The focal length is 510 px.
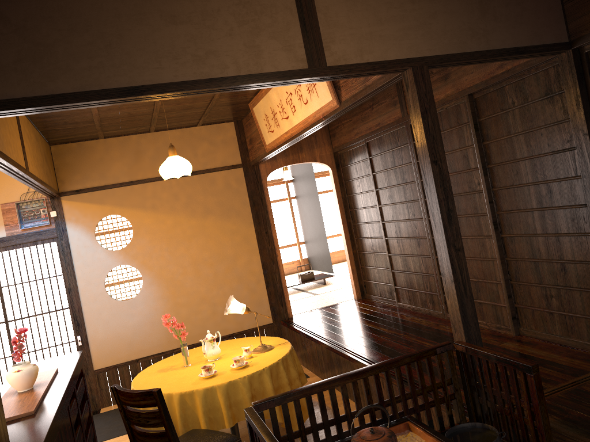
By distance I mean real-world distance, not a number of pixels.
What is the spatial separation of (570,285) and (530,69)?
1544 mm

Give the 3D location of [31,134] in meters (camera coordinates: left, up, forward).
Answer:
(2.35, 0.64, 4.56)

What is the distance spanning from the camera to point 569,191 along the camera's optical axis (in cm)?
347

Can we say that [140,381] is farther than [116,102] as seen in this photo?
Yes

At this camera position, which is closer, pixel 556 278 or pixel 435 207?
pixel 435 207

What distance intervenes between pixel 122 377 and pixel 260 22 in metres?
4.74

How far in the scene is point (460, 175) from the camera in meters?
4.47

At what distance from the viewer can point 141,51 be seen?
2.37m

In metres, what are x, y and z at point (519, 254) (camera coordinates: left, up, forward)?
(-1.77, -0.38, 4.01)

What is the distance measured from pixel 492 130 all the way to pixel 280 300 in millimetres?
3501

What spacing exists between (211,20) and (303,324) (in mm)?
4233

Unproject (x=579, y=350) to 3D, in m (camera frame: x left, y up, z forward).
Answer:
(-1.99, -1.01, 3.57)

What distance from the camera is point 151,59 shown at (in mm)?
2379

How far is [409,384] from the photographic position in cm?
264

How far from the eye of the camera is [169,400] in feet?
11.8

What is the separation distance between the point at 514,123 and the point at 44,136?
14.9ft

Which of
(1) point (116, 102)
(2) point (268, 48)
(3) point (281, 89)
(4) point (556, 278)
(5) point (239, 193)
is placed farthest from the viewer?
(5) point (239, 193)

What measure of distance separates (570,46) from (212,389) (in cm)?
325

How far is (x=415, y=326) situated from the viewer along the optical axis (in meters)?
5.02

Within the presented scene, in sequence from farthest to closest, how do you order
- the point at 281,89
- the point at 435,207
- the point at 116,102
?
the point at 281,89 → the point at 435,207 → the point at 116,102

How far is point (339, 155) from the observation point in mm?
6838

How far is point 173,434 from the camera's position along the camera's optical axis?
2870mm

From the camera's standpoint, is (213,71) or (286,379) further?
(286,379)
